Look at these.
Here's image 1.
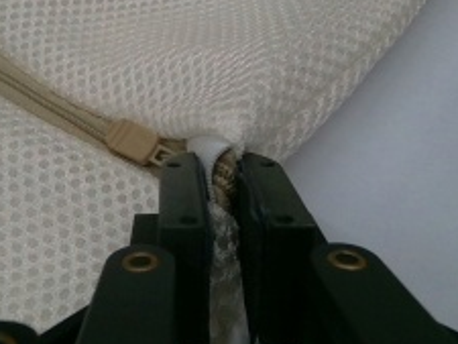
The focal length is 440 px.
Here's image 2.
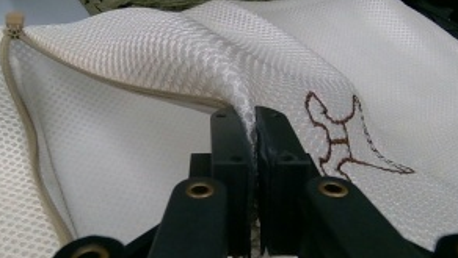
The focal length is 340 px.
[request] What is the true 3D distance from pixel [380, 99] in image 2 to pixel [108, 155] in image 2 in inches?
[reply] 8.7 inches
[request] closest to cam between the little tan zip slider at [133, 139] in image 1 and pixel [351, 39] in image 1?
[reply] the little tan zip slider at [133, 139] in image 1
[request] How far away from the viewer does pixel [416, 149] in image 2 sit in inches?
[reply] 10.5 inches
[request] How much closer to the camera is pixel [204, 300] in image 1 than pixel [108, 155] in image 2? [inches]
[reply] 4.9 inches
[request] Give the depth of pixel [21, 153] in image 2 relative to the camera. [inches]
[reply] 7.5 inches
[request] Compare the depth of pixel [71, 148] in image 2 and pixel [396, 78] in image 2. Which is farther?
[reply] pixel [396, 78] in image 2
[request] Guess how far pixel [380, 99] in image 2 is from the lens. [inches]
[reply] 11.4 inches
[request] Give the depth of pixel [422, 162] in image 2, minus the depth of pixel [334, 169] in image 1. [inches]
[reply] 4.5 inches
